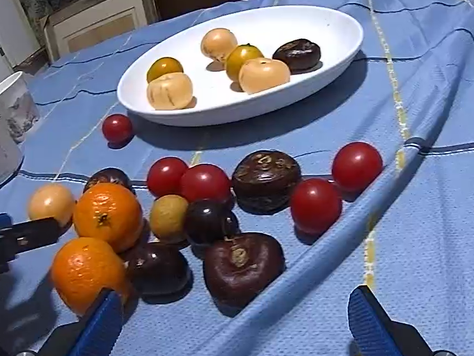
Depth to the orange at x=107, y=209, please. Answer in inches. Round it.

Depth: 8 in.

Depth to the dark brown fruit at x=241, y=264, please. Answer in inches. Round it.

Depth: 6 in.

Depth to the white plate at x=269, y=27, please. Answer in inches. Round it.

Depth: 15 in.

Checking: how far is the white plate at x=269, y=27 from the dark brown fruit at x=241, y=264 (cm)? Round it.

Looks like 34 cm.

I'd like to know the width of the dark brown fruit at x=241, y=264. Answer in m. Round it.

Best guess: 0.04 m.

